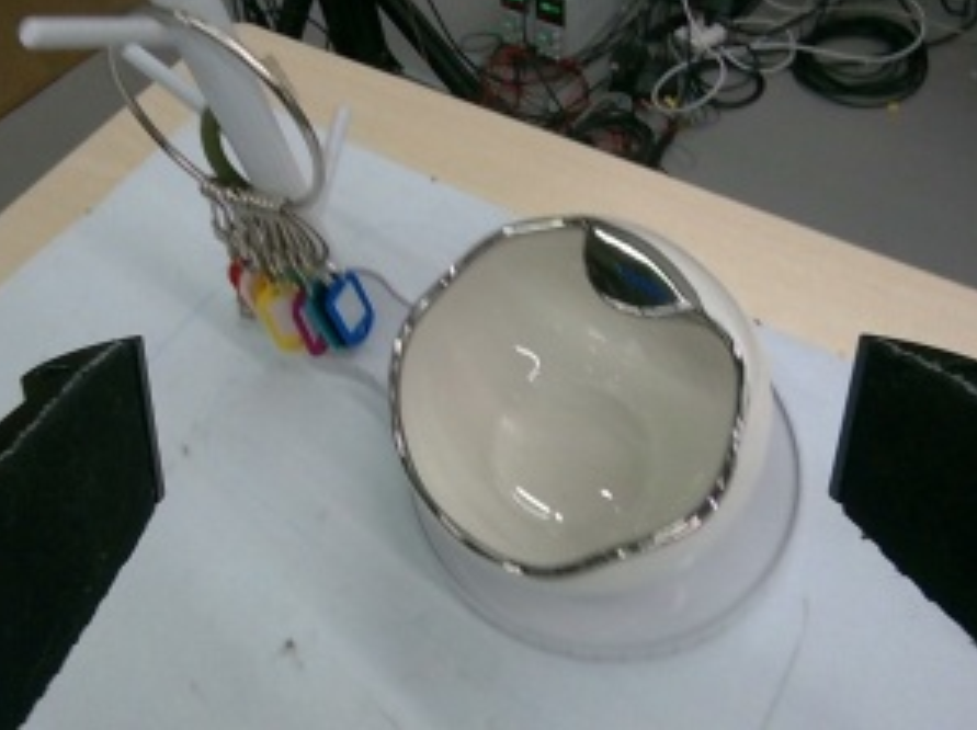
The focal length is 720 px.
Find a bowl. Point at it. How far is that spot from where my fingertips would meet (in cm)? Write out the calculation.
Where the fingertips would meet: at (474, 375), depth ≈ 11.2 cm
Bowl: at (593, 442), depth ≈ 30.7 cm
Ahead = object depth − fingertip depth = 30.7 − 11.2 = 19.5 cm
Right of the fingertips ≈ 6.6 cm
Down from the fingertips ≈ 4.0 cm
Distance = √(ahead² + right² + down²) = √(19.5² + 6.6² + 4.0²) = 21.0 cm
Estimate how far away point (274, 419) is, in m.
0.363
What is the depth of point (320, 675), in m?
0.295
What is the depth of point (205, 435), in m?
0.366
